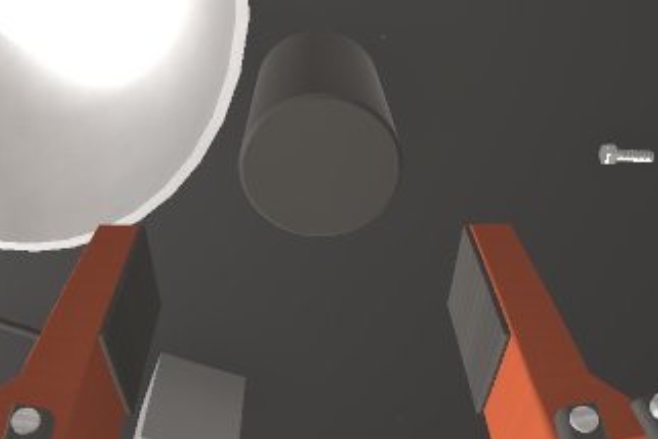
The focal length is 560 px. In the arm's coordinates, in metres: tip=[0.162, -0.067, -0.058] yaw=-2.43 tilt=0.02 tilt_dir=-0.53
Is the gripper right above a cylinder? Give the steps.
Cylinder: pixel (320, 138)
Where the gripper would land: (305, 192)
Offset right in the picture ≈ 0.003 m
Offset up in the picture ≈ 0.016 m
Picture right, in the arm's axes = (cos(yaw), sin(yaw)) = (cos(-2.43), sin(-2.43)) = (-0.757, -0.653)
Picture up, in the arm's axes = (-sin(yaw), cos(yaw)) = (0.653, -0.757)
Move = offset right × picture right + offset up × picture up = 0.003 × (-0.757, -0.653) + 0.016 × (0.653, -0.757) = (0.008, -0.014) m
Goal = tip + move = (0.162, -0.067) + (0.008, -0.014) = (0.170, -0.081) m
Distance to move = √(0.008² + (-0.014)²) = 0.016 m
Lined up (within 0.02 m)? 0.016 < 0.02, so yes
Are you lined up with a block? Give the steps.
Block: pixel (187, 431)
Where the gripper would land: (305, 192)
Offset right in the picture ≈ -0.055 m
Offset up in the picture ≈ -0.142 m
Picture right, in the arm's axes = (cos(yaw), sin(yaw)) = (cos(-2.43), sin(-2.43)) = (-0.757, -0.653)
Picture up, in the arm's axes = (-sin(yaw), cos(yaw)) = (0.653, -0.757)
Move = offset right × picture right + offset up × picture up = -0.055 × (-0.757, -0.653) + (-0.142) × (0.653, -0.757) = (-0.051, 0.143) m
Goal = tip + move = (0.162, -0.067) + (-0.051, 0.143) = (0.111, 0.076) m
Distance to move = √((-0.051)² + 0.143²) = 0.152 m
Lined up (within 0.02 m)? 0.152 ≥ 0.02, so no
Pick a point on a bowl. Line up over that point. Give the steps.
Bowl: pixel (17, 9)
Where the gripper would land: (305, 192)
Offset right in the picture ≈ -0.105 m
Offset up in the picture ≈ 0.042 m
Picture right, in the arm's axes = (cos(yaw), sin(yaw)) = (cos(-2.43), sin(-2.43)) = (-0.757, -0.653)
Picture up, in the arm's axes = (-sin(yaw), cos(yaw)) = (0.653, -0.757)
Move = offset right × picture right + offset up × picture up = -0.105 × (-0.757, -0.653) + 0.042 × (0.653, -0.757) = (0.107, 0.037) m
Goal = tip + move = (0.162, -0.067) + (0.107, 0.037) = (0.269, -0.030) m
Distance to move = √(0.107² + 0.037²) = 0.113 m
Lined up to begin with (within 0.02 m)? 0.113 ≥ 0.02, so no
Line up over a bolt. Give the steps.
Bolt: pixel (624, 154)
Where the gripper would land: (305, 192)
Offset right in the picture ≈ 0.132 m
Offset up in the picture ≈ -0.017 m, after correcting for the viewing angle (in raw pixels, the point is above the landing spot)
Picture right, in the arm's axes = (cos(yaw), sin(yaw)) = (cos(-2.43), sin(-2.43)) = (-0.757, -0.653)
Picture up, in the arm's axes = (-sin(yaw), cos(yaw)) = (0.653, -0.757)
Move = offset right × picture right + offset up × picture up = 0.132 × (-0.757, -0.653) + (-0.017) × (0.653, -0.757) = (-0.111, -0.073) m
Goal = tip + move = (0.162, -0.067) + (-0.111, -0.073) = (0.051, -0.140) m
Distance to move = √((-0.111)² + (-0.073)²) = 0.133 m
Lined up to begin with (within 0.02 m)? 0.133 ≥ 0.02, so no
